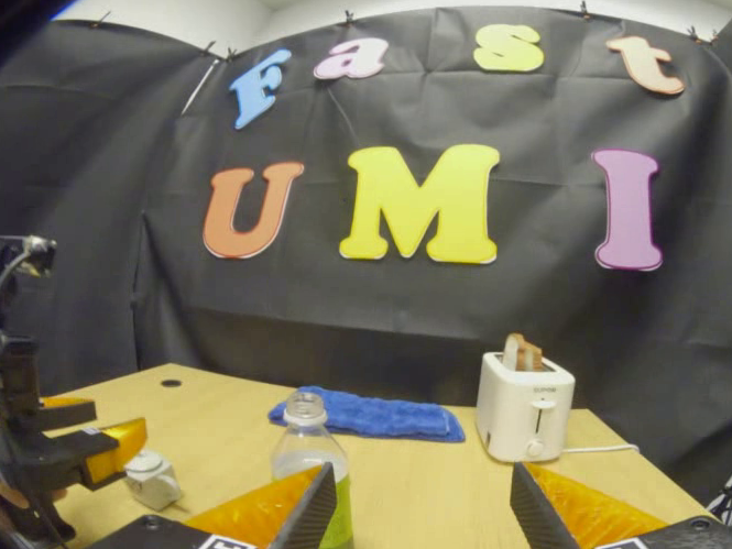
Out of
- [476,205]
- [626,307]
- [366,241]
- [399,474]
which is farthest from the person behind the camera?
[366,241]

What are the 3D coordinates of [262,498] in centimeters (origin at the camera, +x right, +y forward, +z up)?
(-4.3, 10.2, -9.0)

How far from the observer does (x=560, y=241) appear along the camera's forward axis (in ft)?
2.08

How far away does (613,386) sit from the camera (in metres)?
0.57

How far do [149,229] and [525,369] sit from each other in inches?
51.89

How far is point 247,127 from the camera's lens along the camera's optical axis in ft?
3.63

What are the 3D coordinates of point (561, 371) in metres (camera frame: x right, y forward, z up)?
(0.297, 0.463, -0.165)

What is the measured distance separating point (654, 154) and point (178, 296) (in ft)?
4.51

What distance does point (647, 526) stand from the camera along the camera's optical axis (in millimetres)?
51

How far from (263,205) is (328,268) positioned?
33.1 cm

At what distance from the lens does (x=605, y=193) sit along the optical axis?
594 millimetres

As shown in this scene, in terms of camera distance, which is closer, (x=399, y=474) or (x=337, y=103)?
(x=399, y=474)

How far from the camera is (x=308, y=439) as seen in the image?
22.7 cm

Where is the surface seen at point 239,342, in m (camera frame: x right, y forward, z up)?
(-0.360, 0.932, -0.204)

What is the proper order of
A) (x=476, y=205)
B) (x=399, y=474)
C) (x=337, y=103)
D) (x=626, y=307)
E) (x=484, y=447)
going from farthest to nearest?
(x=337, y=103)
(x=476, y=205)
(x=626, y=307)
(x=484, y=447)
(x=399, y=474)

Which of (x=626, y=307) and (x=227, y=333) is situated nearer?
(x=626, y=307)

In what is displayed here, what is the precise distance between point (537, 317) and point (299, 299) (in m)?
0.56

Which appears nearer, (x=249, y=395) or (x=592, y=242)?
(x=592, y=242)

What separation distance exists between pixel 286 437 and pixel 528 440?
37.4 centimetres

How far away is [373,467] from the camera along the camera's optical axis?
44.9 centimetres

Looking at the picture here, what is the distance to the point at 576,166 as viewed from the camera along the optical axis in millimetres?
642

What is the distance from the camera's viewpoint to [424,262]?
2.501 feet

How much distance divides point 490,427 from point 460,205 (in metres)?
0.52
